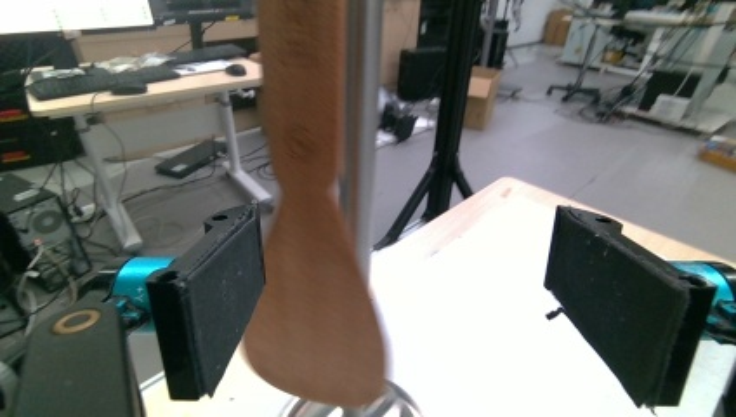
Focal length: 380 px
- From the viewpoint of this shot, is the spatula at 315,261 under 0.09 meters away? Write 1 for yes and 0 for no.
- 0
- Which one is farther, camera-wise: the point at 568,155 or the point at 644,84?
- the point at 644,84
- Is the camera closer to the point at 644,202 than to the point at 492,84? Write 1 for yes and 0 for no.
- 1
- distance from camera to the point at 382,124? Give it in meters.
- about 2.64 meters
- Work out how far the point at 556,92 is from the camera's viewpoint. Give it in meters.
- about 3.76 meters
